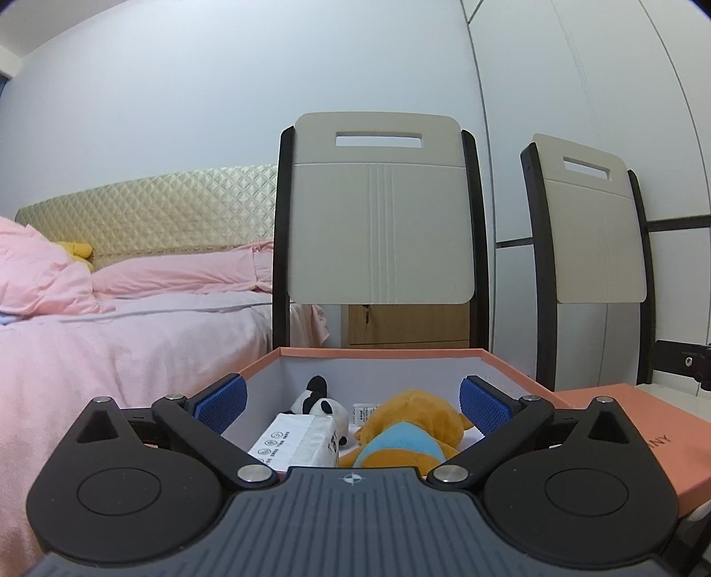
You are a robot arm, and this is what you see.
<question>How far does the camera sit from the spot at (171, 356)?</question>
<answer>roughly 0.266 metres</answer>
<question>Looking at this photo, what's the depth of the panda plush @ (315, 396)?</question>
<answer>roughly 0.420 metres</answer>
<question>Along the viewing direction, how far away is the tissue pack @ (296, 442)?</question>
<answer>roughly 0.230 metres</answer>
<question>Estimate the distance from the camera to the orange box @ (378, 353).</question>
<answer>roughly 0.473 metres</answer>
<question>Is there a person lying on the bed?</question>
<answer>No, there is no person on the bed.</answer>
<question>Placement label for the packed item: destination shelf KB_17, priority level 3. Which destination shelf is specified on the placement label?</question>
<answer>The specified destination shelf is KB_17.</answer>
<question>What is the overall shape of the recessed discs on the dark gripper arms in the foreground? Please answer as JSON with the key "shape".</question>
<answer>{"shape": "circular"}</answer>
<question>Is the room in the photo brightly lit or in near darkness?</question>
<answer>The room is brightly lit.</answer>
